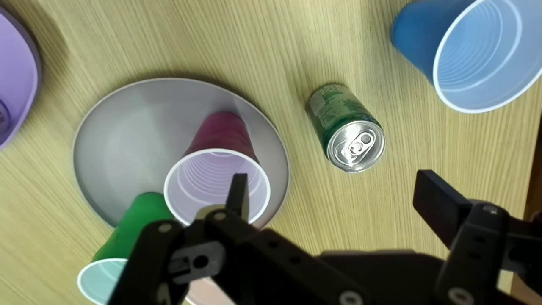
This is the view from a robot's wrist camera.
What's the camera depth reading for the point at x=357, y=37? No need to be exact.
Answer:
Approximately 13 inches.
Say how far the green soda can at x=336, y=108 is from the maroon cup at x=220, y=135. No need to be exact.
Answer:
Approximately 4 inches.
Tell me the distance from the camera to the maroon cup at x=220, y=135. No need to be exact.
Answer:
Approximately 11 inches.
